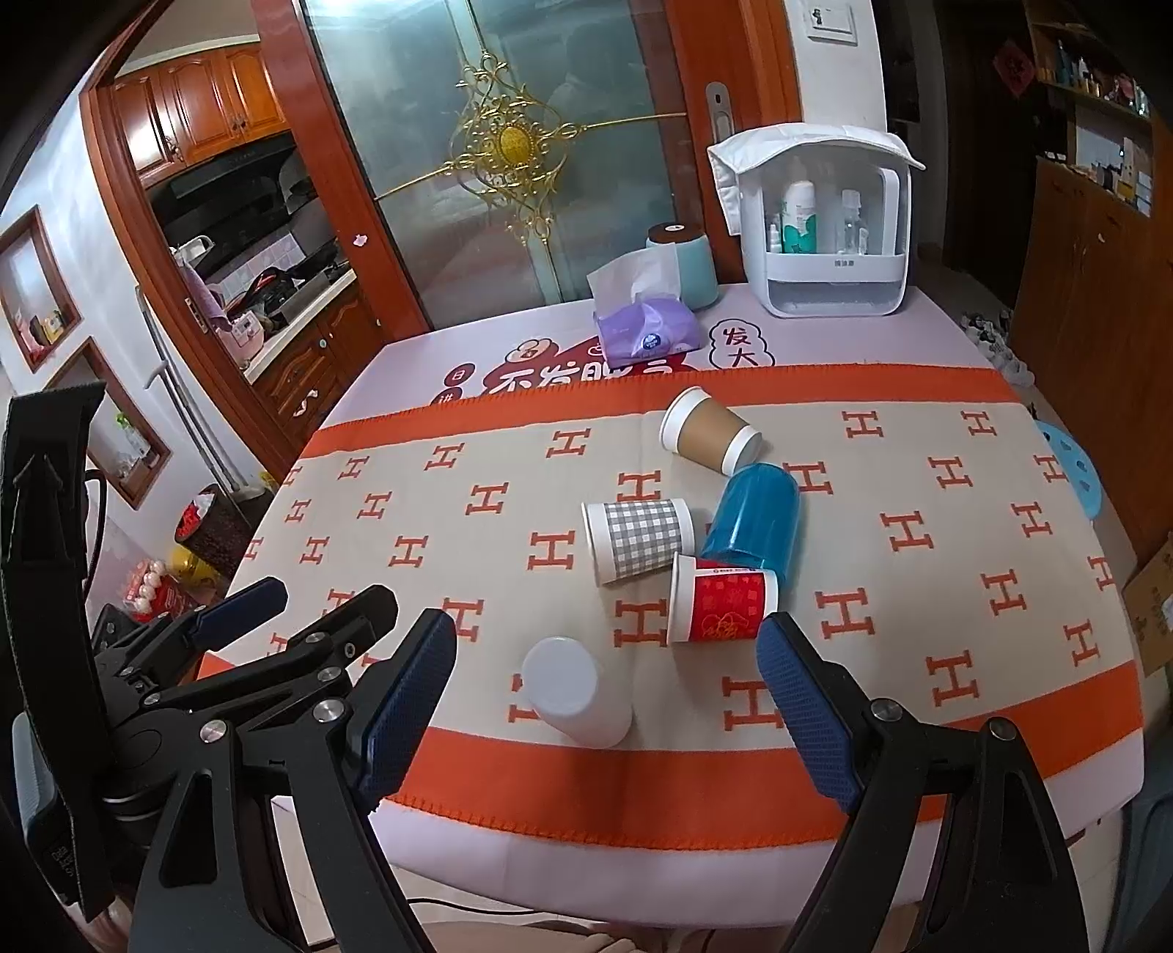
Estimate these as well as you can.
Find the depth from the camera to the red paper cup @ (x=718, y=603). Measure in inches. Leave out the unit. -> 12.3
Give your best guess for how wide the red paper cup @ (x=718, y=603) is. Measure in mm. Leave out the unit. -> 56
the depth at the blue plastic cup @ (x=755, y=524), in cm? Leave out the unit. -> 34.9
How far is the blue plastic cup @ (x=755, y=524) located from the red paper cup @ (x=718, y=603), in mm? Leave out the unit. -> 77
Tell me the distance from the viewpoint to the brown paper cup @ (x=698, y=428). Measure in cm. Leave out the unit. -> 44.2
